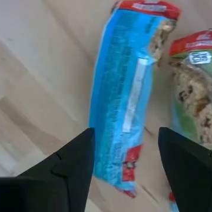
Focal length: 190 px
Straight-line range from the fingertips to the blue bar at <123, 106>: 2 centimeters.
